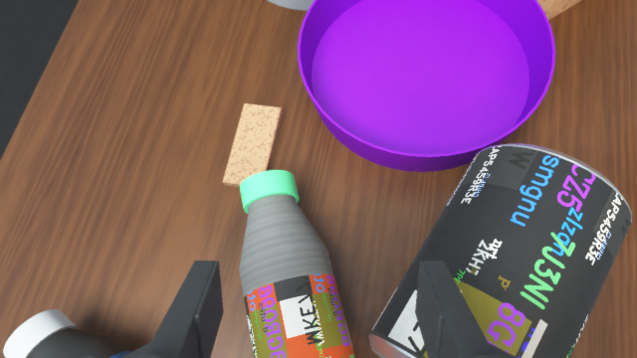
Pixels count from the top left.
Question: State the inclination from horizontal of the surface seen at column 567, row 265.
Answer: 23 deg.

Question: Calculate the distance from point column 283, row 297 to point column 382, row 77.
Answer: 6.2 inches.

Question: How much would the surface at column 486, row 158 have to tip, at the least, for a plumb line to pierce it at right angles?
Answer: 60 deg.

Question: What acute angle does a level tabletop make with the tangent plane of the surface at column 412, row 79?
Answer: 0 deg.

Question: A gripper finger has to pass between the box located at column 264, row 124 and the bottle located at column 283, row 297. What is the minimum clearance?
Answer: 0.2 inches.

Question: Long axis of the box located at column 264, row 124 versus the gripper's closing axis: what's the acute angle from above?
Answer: 80 deg.

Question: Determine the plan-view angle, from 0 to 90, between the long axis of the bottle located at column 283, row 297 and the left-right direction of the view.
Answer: 76 deg.

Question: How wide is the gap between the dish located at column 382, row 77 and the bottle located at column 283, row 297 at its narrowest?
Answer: 1.4 inches.

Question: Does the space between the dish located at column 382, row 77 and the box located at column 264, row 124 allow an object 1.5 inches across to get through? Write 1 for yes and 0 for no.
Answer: 0

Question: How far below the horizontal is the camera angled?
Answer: 67 deg.

